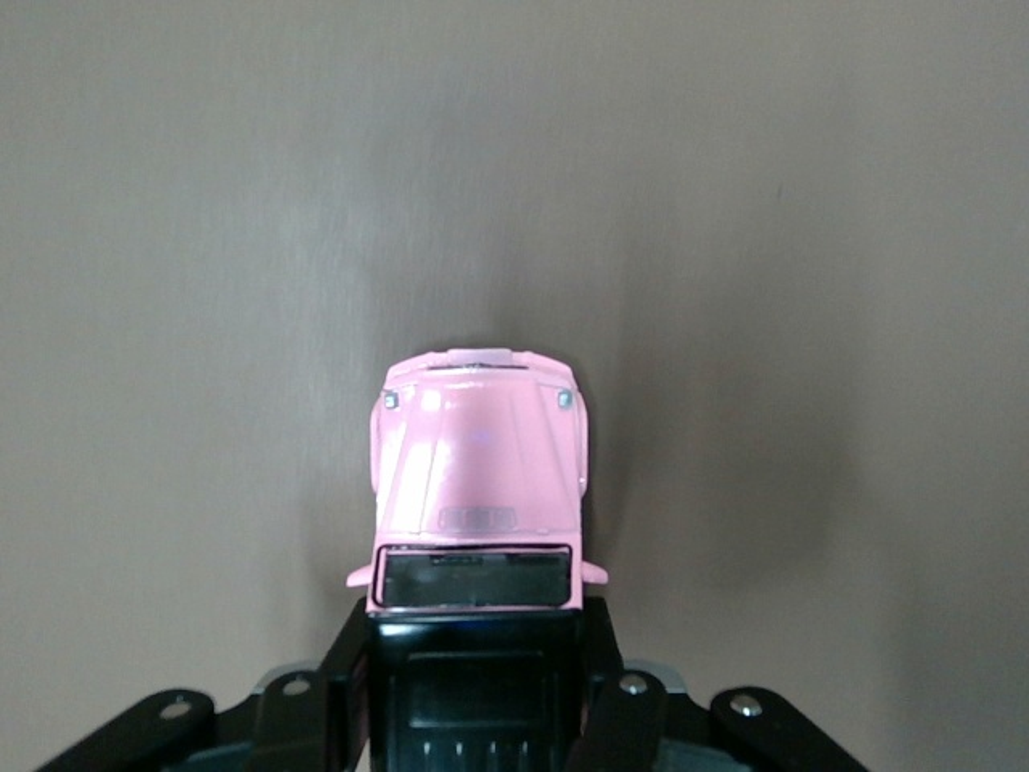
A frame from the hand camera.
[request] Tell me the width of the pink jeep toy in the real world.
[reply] I'd put it at 4.7 centimeters.
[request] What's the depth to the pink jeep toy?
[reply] The camera is 13.1 centimeters from the pink jeep toy.
